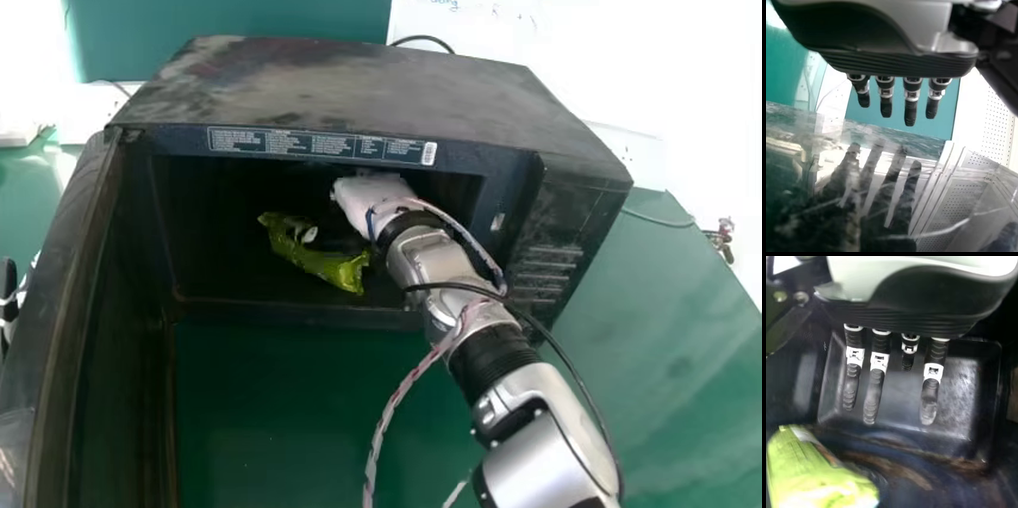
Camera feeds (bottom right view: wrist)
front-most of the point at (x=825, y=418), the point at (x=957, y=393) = The point at (x=957, y=393).
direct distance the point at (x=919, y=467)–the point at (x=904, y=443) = 69 mm.
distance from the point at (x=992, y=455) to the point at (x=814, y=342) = 330 mm.
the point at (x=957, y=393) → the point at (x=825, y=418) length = 245 mm.
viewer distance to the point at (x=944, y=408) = 293 mm.
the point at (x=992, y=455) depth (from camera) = 219 mm.
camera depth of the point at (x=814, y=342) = 320 mm.
